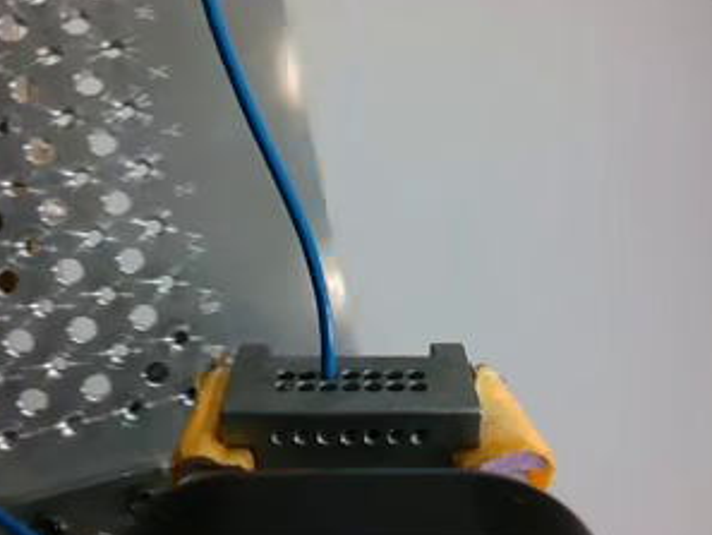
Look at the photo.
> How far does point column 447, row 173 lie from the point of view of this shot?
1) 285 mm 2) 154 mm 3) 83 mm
1
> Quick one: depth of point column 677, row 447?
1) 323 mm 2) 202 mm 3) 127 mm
1
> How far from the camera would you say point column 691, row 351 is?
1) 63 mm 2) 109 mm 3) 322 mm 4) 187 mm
3
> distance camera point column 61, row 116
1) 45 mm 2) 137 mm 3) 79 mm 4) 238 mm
4
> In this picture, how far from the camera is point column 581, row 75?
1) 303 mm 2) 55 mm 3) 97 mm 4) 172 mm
1
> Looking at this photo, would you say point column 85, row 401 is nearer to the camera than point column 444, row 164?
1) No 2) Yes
2
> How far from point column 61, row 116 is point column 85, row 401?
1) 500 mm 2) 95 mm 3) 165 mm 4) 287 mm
2
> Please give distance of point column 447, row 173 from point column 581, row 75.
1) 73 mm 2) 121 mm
1
